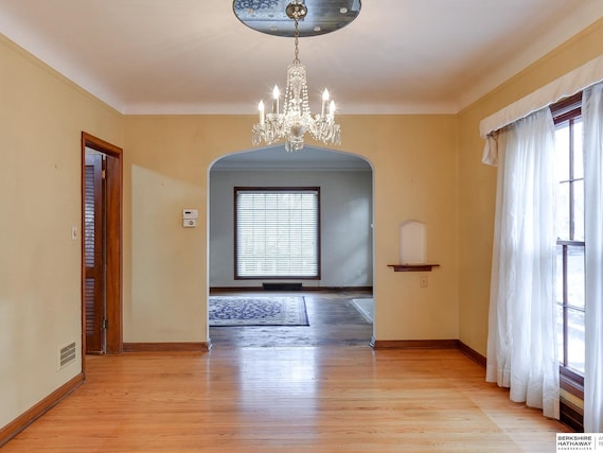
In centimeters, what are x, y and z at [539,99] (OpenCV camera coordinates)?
(161, -86, 272)

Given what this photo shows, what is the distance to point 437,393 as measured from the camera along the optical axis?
330cm

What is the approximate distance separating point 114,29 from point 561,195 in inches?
132

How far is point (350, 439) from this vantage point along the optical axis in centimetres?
257

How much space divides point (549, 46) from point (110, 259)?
4387 mm

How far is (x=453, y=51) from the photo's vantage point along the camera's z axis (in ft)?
10.3

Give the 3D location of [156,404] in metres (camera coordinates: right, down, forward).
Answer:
(-1.13, 1.39, 3.07)

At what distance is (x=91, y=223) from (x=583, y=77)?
4.39 m

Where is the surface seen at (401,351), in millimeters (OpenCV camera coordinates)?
(1094, 1376, 4387)

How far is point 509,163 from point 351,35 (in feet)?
5.15

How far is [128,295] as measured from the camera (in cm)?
435

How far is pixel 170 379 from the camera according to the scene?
358 centimetres

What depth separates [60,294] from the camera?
316 cm

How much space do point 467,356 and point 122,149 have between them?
14.2 ft

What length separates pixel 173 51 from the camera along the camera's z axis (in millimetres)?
3049

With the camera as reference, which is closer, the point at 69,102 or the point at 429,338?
the point at 69,102

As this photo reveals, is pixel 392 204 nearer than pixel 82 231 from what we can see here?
No

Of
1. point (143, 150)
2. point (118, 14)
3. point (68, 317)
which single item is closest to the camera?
point (118, 14)

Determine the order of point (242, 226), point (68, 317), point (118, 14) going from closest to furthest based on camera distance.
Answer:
point (118, 14)
point (68, 317)
point (242, 226)

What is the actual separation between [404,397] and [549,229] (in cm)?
168

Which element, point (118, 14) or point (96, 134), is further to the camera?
point (96, 134)

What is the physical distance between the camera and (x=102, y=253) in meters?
4.23

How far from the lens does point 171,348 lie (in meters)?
4.38
